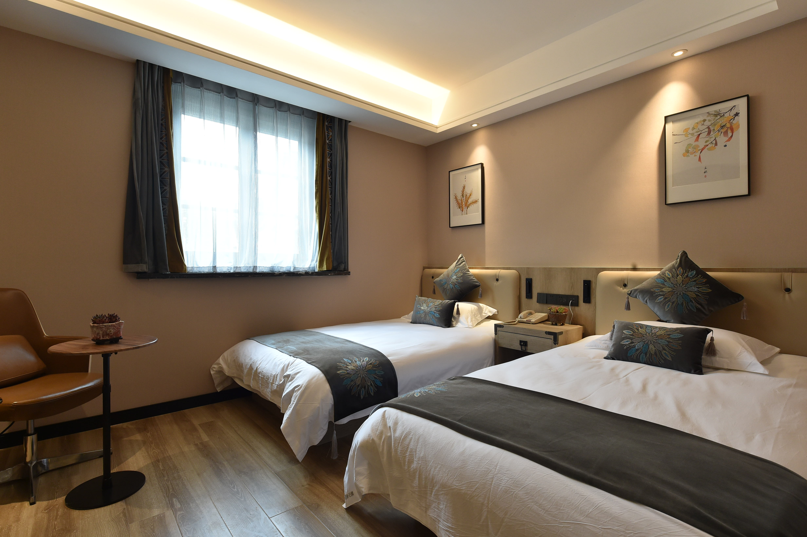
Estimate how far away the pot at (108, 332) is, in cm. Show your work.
Opposite edges: (90, 334), (122, 331)
Physical span ≈ 14.7 cm
Span in pixels = √((122 − 90)² + (334 − 331)²) = 32 px
Focal length ≈ 380 px
Distance = focal length × physical span / span in pixels = 380 × 14.7 / 32 = 174.6 cm
